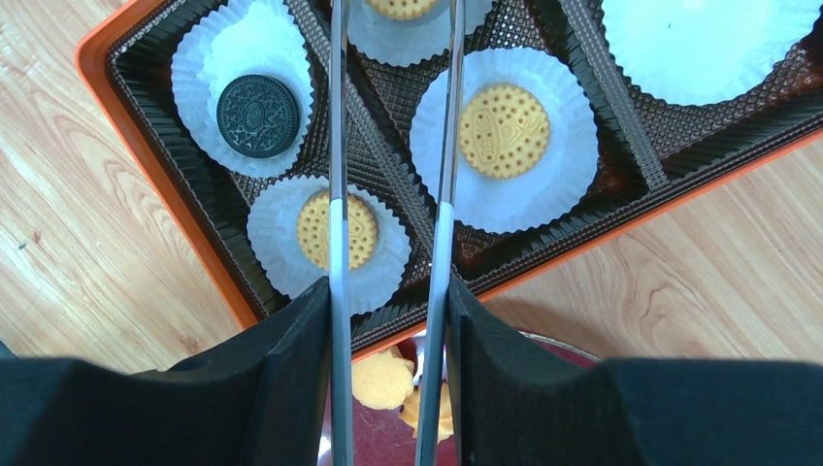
Query: To make the black cookie @ (258, 111) bump the golden cookie @ (504, 118) by a sideways shove, should the shove go leftward or rightward, as the camera sees it?
Result: rightward
Query: Scanning the photo from left to right, which object comes up first: the golden cookie @ (504, 118) or the black cookie @ (258, 111)?
Result: the black cookie
